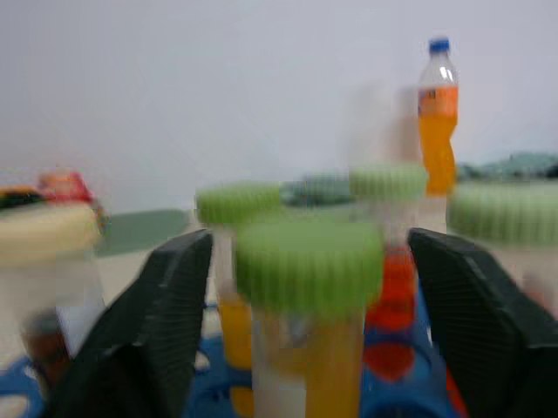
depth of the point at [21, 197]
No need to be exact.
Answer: about 19 inches
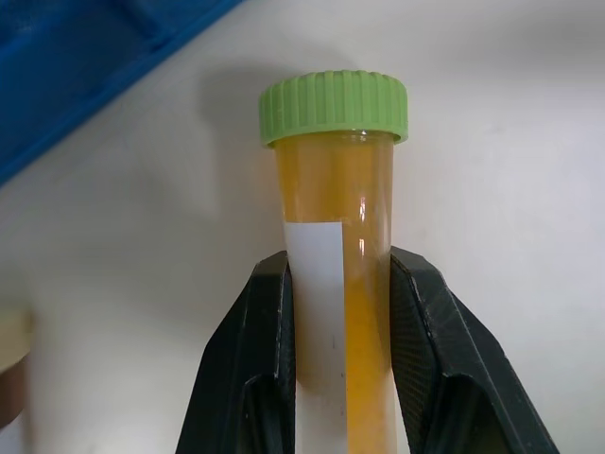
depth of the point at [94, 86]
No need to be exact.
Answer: about 4 inches
